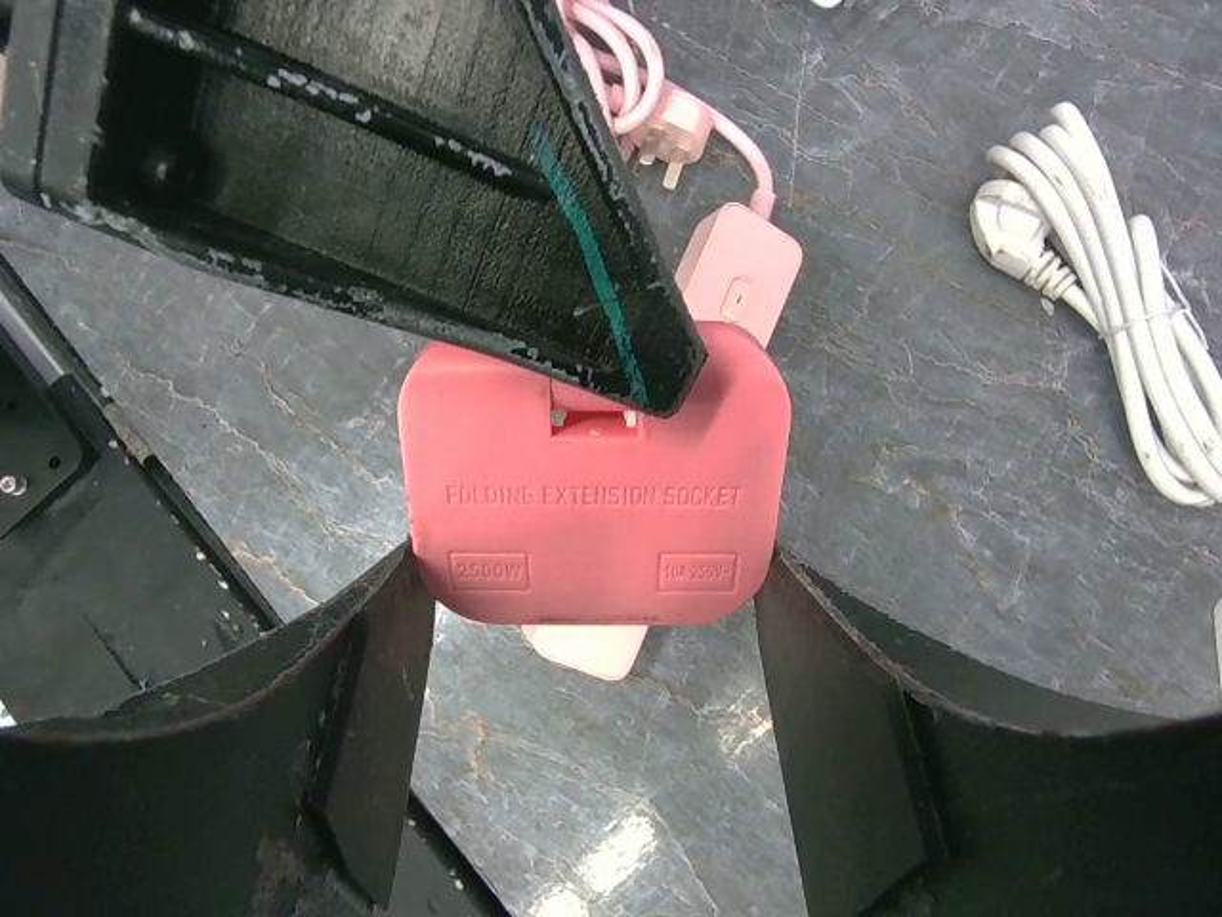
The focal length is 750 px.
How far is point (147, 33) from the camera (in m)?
0.078
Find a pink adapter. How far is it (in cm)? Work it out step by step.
Location: (566, 507)
Opposite edges: (407, 496), (783, 467)
Size in the image = √((783 − 407)² + (496 − 467)²) = 377 px
Actual size ≈ 6.3 cm
Depth = focal length × actual size / size in the image = 750 × 6.3 / 377 = 12.5 cm
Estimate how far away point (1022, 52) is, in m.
0.350
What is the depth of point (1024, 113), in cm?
34.5
